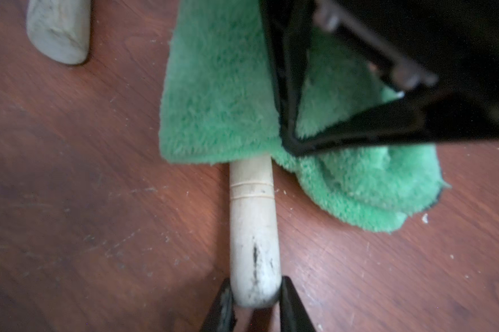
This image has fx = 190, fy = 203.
Image up/down needed from the gripper axis for the sickle @ x=253, y=229:
Up
left/right shift for the fluffy green rag @ x=220, y=96:
1.6 cm to the left
the fluffy green rag @ x=220, y=96 height off gripper centerline, wrist view:
7.9 cm up
sideways alignment to the sickle @ x=253, y=229:
0.2 cm to the left
